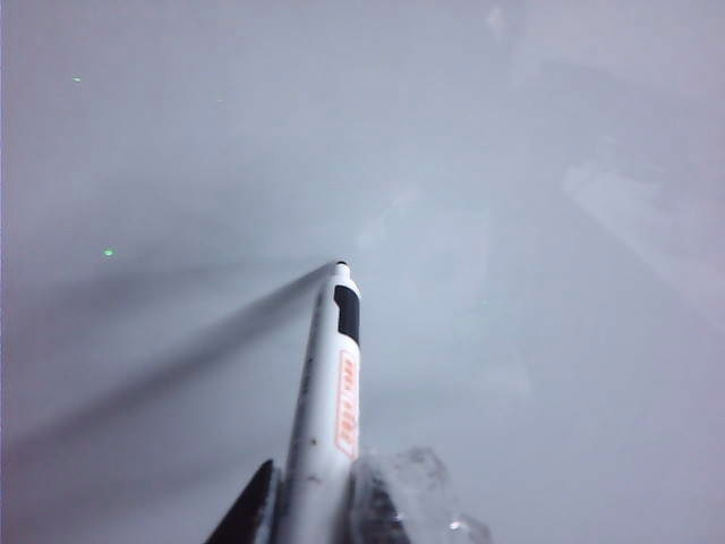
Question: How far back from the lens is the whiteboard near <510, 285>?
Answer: 20.1 centimetres

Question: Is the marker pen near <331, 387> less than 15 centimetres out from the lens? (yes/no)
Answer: yes

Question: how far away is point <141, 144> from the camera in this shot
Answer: 19.5 centimetres

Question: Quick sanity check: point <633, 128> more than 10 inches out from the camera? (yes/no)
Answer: no

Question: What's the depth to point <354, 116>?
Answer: 18.3 centimetres

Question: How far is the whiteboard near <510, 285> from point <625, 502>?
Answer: 12.3 centimetres

